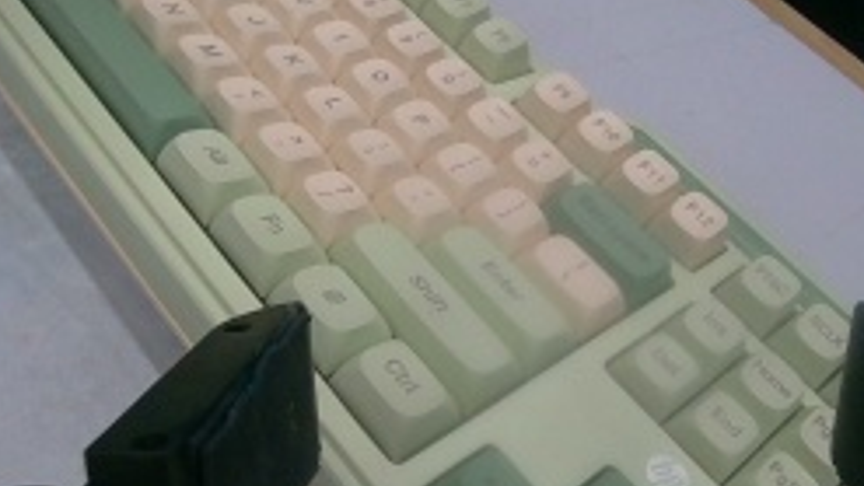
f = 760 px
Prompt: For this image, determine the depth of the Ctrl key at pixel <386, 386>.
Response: about 6.0 in

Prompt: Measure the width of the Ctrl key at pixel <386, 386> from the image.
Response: about 0.9 in

